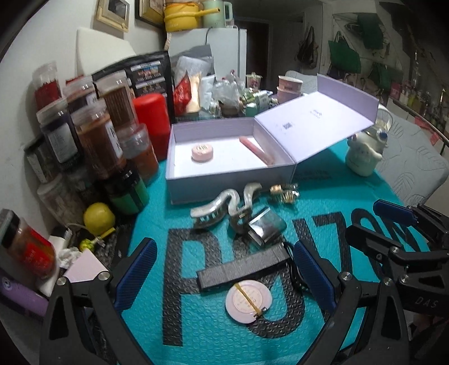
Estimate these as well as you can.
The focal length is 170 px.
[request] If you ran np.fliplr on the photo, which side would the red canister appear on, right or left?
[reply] right
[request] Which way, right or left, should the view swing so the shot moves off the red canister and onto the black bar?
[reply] right
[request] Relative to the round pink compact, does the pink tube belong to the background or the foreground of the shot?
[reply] the background
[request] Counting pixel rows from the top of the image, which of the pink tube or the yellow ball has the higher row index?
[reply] the yellow ball
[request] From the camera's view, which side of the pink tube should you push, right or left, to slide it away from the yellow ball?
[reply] left
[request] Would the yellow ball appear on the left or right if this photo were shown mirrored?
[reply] right
